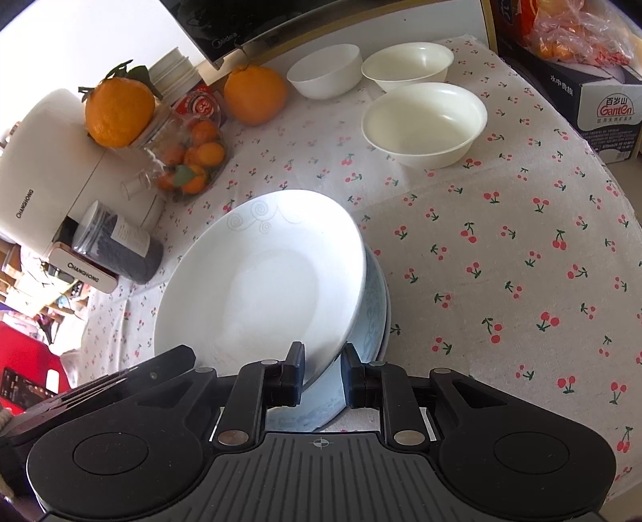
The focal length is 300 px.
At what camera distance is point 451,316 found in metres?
0.190

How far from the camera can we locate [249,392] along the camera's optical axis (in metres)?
0.073

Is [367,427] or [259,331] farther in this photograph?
[259,331]

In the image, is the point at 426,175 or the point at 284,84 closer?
the point at 426,175

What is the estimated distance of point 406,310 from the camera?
207mm

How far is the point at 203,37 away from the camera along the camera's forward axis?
12.68 inches

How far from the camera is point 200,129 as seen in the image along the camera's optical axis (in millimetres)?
376

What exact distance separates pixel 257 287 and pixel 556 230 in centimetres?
23.2

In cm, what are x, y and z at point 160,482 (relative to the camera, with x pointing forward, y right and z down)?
(3.7, -2.9, 3.9)

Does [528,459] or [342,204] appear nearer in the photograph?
[528,459]

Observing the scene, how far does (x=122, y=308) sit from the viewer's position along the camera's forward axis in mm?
372

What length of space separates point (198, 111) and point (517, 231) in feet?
1.512

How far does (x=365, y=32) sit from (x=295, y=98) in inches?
6.42

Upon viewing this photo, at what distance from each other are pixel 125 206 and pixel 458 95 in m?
0.432

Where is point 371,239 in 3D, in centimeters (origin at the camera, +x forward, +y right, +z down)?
(24.8, 4.2, -1.8)

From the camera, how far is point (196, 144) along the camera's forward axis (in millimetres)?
378

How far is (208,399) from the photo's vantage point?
75mm

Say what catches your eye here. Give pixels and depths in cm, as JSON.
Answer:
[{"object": "white plate", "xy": [265, 281], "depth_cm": 20.5}]
